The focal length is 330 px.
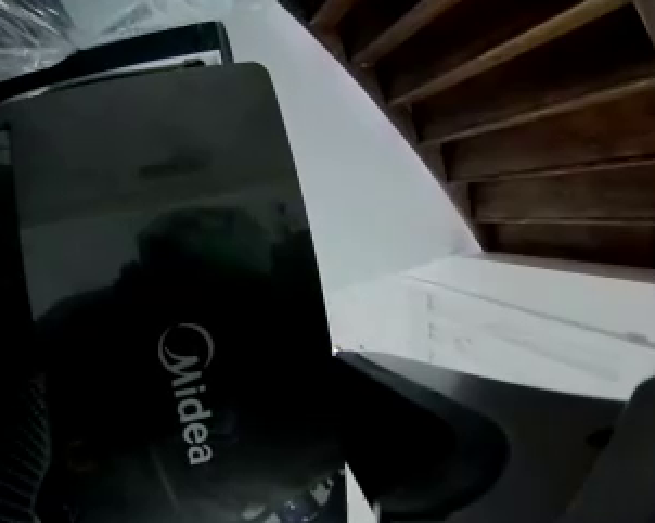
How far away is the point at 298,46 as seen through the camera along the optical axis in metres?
1.416

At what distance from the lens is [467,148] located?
163.9 centimetres

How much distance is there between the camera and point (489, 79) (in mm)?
1235

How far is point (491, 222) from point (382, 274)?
2.324 feet

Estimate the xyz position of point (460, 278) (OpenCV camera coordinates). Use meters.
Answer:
(0.792, 0.114, 2.071)

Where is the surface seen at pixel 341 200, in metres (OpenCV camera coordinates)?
(0.076, -0.295, 1.660)

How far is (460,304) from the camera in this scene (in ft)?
7.965

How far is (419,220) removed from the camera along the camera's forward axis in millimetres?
1865

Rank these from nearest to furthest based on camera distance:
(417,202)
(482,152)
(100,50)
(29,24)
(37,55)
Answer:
1. (29,24)
2. (37,55)
3. (100,50)
4. (482,152)
5. (417,202)

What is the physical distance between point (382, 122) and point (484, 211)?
0.728 metres

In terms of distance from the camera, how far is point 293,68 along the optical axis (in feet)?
4.681

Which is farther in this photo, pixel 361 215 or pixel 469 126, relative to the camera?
pixel 361 215

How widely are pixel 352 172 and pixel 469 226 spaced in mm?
780

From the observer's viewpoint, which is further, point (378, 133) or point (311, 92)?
point (378, 133)

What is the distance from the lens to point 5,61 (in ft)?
0.940

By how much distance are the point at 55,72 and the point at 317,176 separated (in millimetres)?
1214

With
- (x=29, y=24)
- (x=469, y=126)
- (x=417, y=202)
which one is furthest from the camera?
(x=417, y=202)

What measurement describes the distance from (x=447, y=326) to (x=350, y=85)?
1.848 m

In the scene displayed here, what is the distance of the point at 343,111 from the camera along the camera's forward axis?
1562 millimetres

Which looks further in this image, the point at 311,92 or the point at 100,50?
the point at 311,92

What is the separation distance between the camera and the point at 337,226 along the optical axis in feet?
5.528

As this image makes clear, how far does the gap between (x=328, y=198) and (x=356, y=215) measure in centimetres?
17.9

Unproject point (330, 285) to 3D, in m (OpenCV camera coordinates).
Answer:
(0.018, 0.122, 1.754)
